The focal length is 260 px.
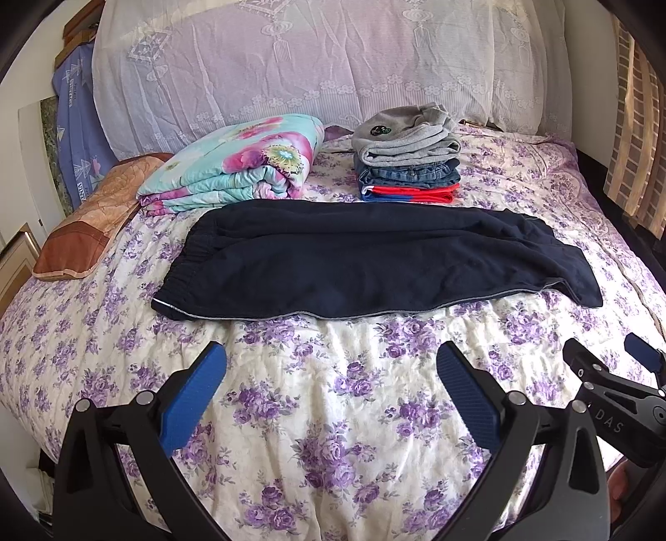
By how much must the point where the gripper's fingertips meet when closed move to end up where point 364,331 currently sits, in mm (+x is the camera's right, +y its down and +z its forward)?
(37, 30, 152)

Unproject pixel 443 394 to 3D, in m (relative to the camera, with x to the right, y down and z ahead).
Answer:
(0.111, 0.119, 0.217)

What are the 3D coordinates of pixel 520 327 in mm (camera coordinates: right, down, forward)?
(240, 68, 255)

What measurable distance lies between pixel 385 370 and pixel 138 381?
282 mm

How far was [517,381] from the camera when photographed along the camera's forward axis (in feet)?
0.674

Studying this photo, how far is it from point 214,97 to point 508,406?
0.979 m

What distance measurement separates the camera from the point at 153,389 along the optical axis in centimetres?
21.1

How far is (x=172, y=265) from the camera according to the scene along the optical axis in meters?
0.353

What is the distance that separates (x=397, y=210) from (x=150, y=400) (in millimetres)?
388

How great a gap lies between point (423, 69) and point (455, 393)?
0.862m

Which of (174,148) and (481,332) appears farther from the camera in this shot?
(174,148)

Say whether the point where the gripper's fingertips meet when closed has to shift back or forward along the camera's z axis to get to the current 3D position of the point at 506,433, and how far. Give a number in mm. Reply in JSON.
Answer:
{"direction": "back", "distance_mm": 81}

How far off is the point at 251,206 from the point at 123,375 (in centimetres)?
33.3

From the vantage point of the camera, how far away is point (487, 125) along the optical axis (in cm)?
68.9

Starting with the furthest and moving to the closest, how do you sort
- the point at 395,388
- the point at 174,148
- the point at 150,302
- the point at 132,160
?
the point at 174,148 > the point at 132,160 > the point at 150,302 > the point at 395,388

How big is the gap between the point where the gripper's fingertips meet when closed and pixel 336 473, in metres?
0.129

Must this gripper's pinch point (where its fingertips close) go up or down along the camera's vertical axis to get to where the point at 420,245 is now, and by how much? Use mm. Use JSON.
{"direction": "up", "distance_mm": 77}

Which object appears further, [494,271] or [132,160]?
[132,160]

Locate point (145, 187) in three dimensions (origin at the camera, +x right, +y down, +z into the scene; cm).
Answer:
(-47.5, -22.2, 50.3)

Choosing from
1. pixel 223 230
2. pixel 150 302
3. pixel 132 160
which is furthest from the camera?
pixel 132 160

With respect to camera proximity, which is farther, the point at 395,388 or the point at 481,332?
the point at 481,332

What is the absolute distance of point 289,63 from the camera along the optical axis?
0.597 metres

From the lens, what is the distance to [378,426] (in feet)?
0.660

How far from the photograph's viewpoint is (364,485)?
15.6 centimetres

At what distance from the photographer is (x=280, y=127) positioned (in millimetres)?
597

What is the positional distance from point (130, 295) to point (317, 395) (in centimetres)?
34.2

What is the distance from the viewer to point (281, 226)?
0.379 meters
